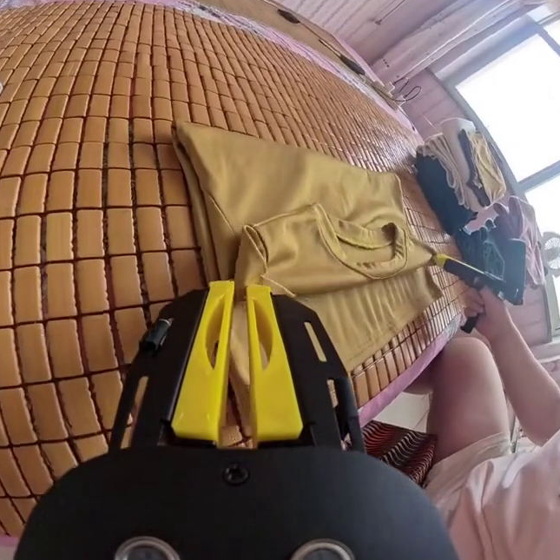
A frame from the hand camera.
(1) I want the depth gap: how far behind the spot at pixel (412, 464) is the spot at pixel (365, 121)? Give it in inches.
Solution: 11.3
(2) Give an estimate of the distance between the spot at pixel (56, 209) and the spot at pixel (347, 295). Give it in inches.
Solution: 11.7
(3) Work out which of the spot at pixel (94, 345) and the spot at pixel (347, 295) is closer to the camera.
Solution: spot at pixel (94, 345)
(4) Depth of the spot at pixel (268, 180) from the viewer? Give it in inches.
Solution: 10.3
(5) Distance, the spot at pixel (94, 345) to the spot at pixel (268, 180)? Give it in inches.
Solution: 9.2
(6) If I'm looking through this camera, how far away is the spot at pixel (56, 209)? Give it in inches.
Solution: 4.9
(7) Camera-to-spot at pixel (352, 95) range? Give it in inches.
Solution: 25.6
